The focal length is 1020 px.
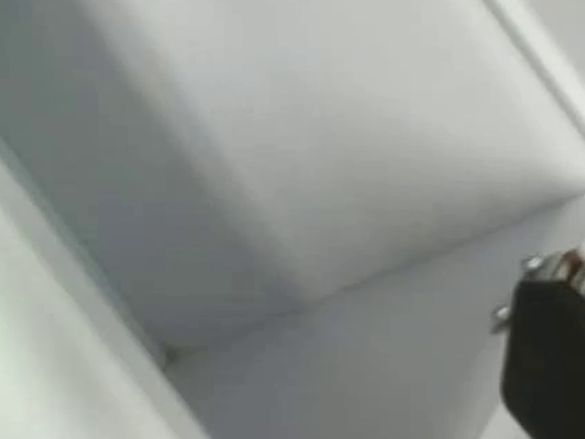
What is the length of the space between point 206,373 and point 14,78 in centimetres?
19.0

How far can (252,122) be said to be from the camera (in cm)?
49.1

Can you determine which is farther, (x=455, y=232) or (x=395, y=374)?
(x=455, y=232)

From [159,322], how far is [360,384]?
20.4cm

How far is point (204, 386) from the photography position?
20.29 inches

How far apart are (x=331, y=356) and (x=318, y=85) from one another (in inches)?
4.69

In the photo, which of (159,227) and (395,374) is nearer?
(395,374)

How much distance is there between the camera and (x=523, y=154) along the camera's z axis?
44.4cm

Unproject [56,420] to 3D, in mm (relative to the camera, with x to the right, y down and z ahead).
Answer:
(-61, 53, 261)

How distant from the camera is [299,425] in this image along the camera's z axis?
0.408 meters

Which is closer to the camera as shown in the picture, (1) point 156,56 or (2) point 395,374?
(2) point 395,374

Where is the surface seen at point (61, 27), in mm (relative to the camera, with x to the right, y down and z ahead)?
(-117, -99, 510)

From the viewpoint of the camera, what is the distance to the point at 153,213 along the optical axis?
21.51 inches

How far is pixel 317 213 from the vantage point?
1.641ft

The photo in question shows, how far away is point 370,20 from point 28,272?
0.243 meters

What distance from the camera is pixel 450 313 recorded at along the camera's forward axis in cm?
41.7

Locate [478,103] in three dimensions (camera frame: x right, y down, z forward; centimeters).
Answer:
(7.2, -4.7, 44.1)

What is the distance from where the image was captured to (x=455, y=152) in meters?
0.455

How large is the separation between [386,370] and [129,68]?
20.2 cm

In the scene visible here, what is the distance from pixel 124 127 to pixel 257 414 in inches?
6.78

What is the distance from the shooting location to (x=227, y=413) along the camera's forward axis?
1.528 ft
